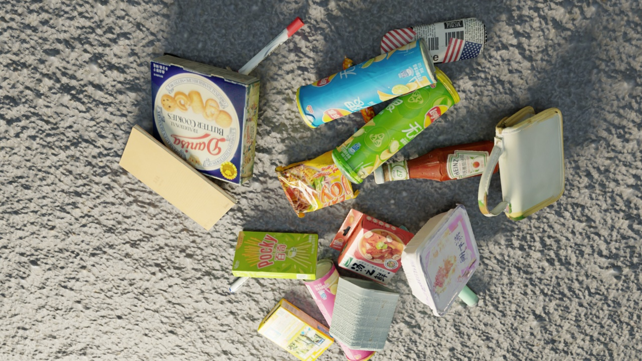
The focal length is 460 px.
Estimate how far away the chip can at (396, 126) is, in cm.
74.5
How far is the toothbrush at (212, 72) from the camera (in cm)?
77.0
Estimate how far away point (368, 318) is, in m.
0.797
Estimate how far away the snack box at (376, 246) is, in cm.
85.4
